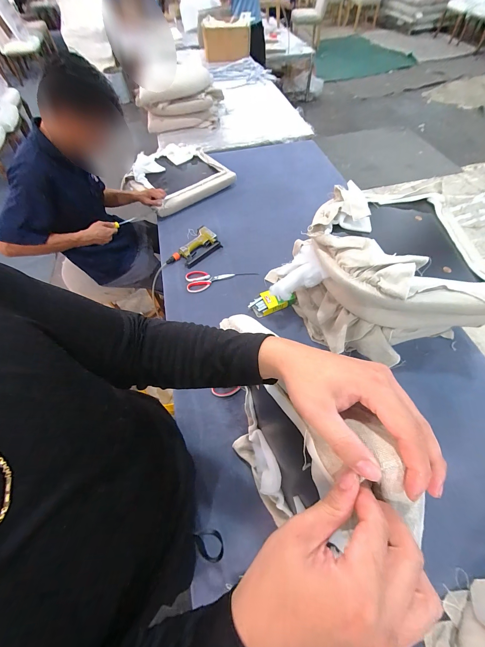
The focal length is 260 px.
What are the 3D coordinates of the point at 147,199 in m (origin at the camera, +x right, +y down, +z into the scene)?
(-0.434, -0.567, 1.184)

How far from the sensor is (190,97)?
1.70 m

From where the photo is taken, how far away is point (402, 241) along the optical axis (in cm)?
78.7

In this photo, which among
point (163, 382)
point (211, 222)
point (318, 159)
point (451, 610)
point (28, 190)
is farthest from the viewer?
point (318, 159)

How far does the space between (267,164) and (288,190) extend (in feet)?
1.17

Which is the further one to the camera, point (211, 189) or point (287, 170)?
point (287, 170)

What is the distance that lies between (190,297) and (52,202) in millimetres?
542

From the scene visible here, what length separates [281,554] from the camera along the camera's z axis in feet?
0.64

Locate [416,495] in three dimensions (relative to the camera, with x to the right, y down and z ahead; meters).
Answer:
(0.134, 0.132, 0.199)

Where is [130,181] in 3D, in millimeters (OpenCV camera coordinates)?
(-572, -725, 1330)

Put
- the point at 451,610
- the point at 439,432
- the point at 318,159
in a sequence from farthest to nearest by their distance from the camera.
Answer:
the point at 318,159 > the point at 439,432 > the point at 451,610

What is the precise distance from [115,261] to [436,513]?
1.41 metres

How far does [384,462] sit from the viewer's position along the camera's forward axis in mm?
205

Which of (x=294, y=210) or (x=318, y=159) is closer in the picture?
(x=294, y=210)

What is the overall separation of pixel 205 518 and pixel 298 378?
0.59 metres

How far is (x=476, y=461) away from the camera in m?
0.70

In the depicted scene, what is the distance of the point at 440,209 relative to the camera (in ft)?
2.68

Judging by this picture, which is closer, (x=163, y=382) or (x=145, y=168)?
(x=163, y=382)

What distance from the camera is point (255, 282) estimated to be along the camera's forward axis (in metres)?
1.03

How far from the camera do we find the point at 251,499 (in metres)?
0.65

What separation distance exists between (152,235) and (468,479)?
62.78 inches

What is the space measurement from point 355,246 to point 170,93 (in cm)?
184.1

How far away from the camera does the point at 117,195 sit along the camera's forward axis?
1.24 m
